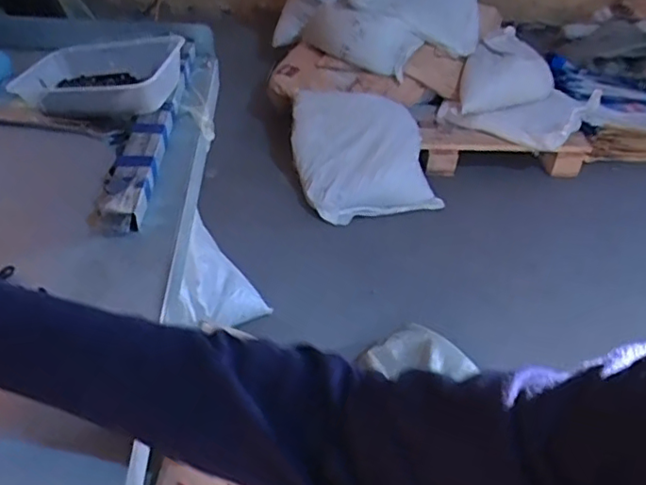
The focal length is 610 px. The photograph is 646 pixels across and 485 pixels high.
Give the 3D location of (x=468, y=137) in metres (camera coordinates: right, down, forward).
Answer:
(0.489, -0.354, 2.038)

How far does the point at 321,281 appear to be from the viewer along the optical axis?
1.987m

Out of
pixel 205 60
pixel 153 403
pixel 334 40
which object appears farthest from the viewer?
pixel 334 40

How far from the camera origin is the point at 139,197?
0.515 meters

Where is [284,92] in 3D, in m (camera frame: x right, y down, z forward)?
(-0.129, -0.501, 2.049)

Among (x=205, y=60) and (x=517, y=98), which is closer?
(x=205, y=60)

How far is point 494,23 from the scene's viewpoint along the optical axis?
2.244 m

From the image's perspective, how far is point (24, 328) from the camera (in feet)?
1.014

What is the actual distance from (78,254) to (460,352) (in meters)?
1.107

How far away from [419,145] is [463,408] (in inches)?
66.95

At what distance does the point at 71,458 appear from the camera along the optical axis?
0.352 m

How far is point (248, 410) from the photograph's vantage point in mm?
313

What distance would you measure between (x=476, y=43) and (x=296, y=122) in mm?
682

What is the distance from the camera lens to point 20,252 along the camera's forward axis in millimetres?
470

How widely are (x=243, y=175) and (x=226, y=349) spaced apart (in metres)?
1.564

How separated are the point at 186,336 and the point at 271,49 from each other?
2.452 metres

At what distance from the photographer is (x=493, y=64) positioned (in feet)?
6.811

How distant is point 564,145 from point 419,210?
66.9 cm

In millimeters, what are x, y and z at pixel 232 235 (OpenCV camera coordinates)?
(-284, -22, 1929)

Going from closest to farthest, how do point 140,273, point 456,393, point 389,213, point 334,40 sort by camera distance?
point 456,393 < point 140,273 < point 389,213 < point 334,40

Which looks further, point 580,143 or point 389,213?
point 580,143

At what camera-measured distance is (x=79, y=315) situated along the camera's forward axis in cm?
33.1

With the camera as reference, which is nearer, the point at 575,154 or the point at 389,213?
the point at 389,213
